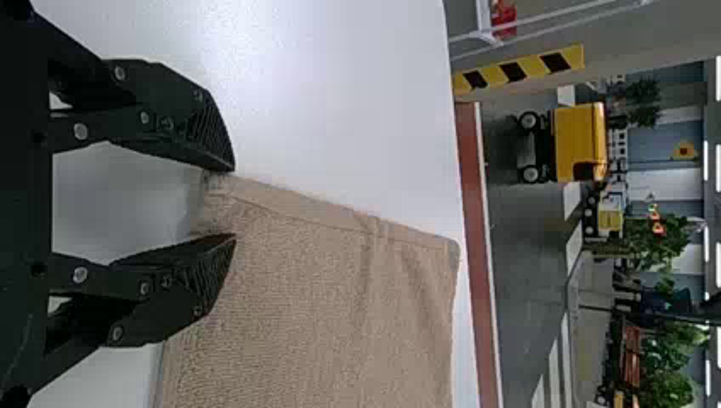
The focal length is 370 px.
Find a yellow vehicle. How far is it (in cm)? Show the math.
Pixel: (563, 148)
Edge pixels: (561, 107), (563, 180)
Apparent size = √((563 − 561)² + (180 − 107)²) = 73 px
Physical size ≈ 70.0 cm
Distance from the camera = focal length × physical size / apparent size = 370 × 70.0 / 73 = 354.8 cm
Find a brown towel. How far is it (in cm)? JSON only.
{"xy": [323, 332], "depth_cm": 27.5}
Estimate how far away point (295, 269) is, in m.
0.257
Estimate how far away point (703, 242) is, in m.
10.585
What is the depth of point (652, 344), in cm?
1040.0
